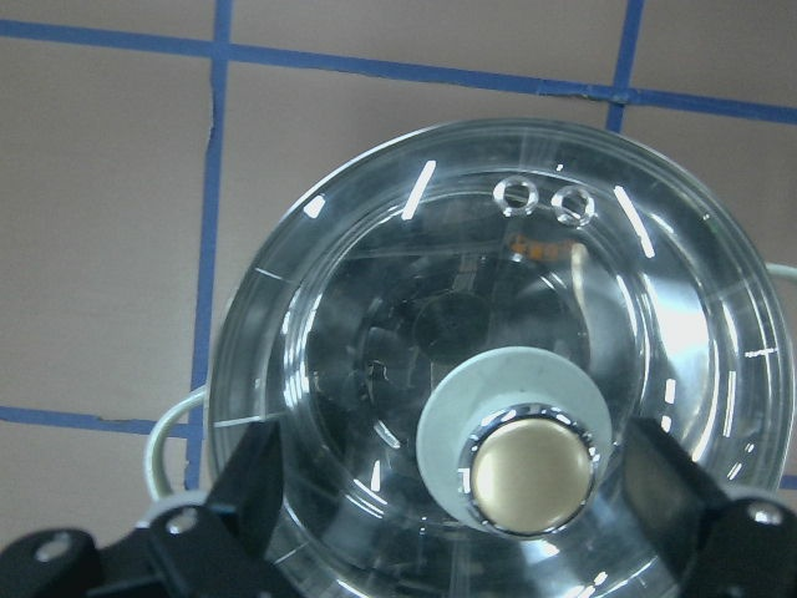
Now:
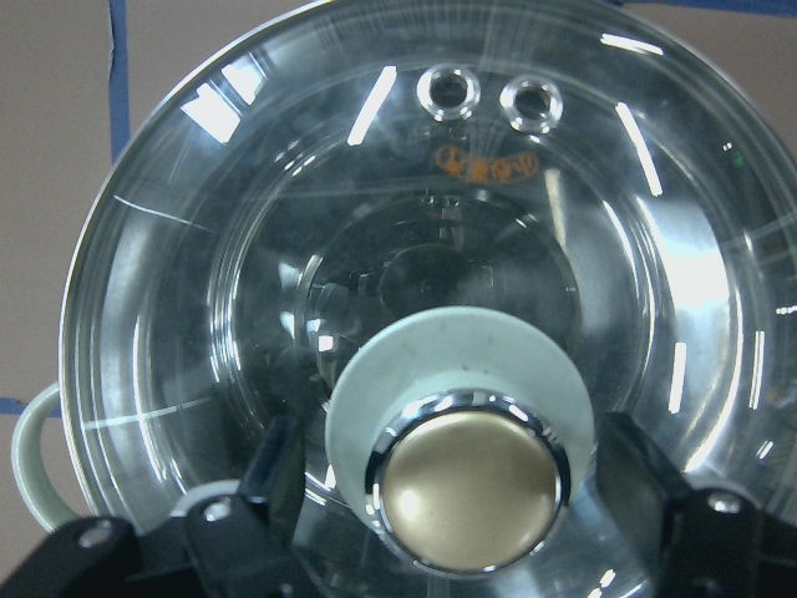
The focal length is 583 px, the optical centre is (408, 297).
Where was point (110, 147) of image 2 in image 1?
[201, 205]
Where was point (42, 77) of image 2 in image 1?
[150, 146]
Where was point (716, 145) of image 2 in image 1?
[697, 236]
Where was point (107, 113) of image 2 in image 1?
[202, 178]
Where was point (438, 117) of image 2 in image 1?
[507, 213]
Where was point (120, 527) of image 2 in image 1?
on the gripper
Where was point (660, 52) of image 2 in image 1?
[657, 171]
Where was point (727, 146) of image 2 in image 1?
[705, 237]
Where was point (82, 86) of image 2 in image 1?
[183, 155]
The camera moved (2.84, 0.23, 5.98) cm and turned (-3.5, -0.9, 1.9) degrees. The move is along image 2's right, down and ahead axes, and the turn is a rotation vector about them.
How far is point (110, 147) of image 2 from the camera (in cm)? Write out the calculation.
Same point in image 1: (201, 205)
Lens distortion: small
With the camera's turn undone = (201, 205) rotated by (3.5, 0.9, -1.9) degrees = (205, 176)
Parallax in x = 205 - 110 = 95 px
Pixels from centre = 205 - 408 = -203 px
Depth = (focal length · move right - pixels from centre · move ahead) / parallax = (583 · 2.84 - (-203) · 5.98) / 95 = (1655.72 - (-1213.94)) / 95 = 2869.66 / 95 = 30.2 cm
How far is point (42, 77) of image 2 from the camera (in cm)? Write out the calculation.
Same point in image 1: (150, 146)
Lens distortion: small
With the camera's turn undone = (150, 146) rotated by (3.5, 0.9, -1.9) degrees = (151, 117)
Parallax in x = 151 - 42 = 109 px
Pixels from centre = 151 - 408 = -257 px
Depth = (focal length · move right - pixels from centre · move ahead) / parallax = (583 · 2.84 - (-257) · 5.98) / 109 = (1655.72 - (-1536.86)) / 109 = 3192.58 / 109 = 29.3 cm
